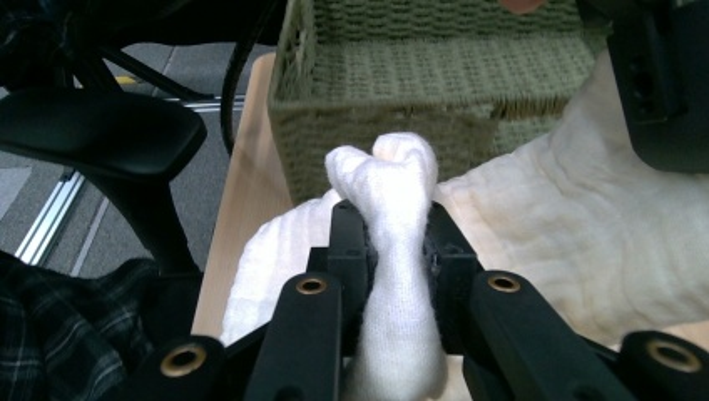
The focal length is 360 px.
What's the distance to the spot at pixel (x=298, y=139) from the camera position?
Somewhere near 9.6 inches.
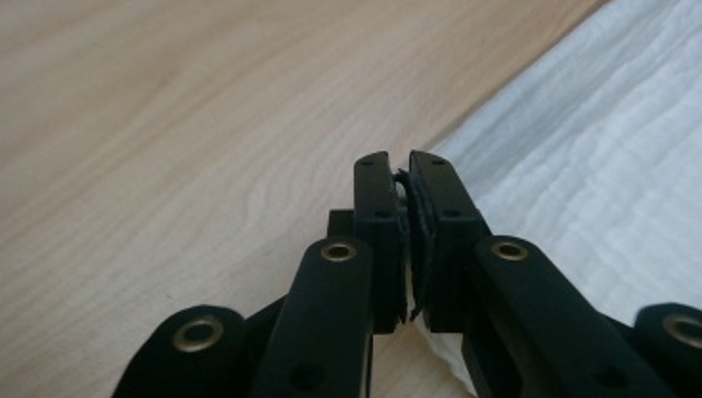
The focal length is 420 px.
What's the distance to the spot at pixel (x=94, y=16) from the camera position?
Somewhere near 7.9 inches.
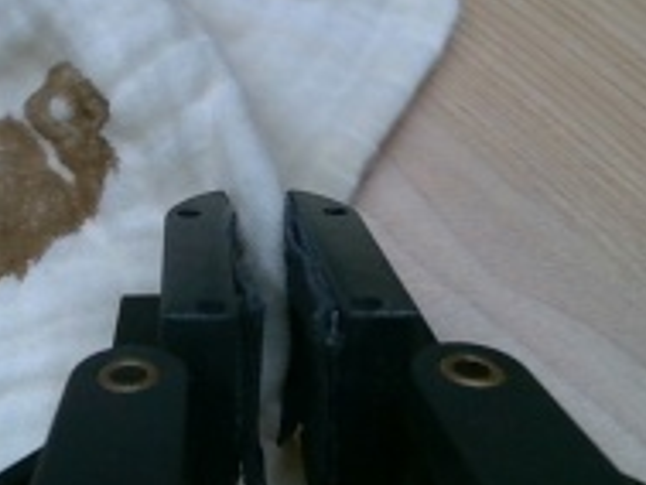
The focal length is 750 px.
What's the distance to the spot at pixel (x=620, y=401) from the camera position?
Somewhere near 5.4 inches.
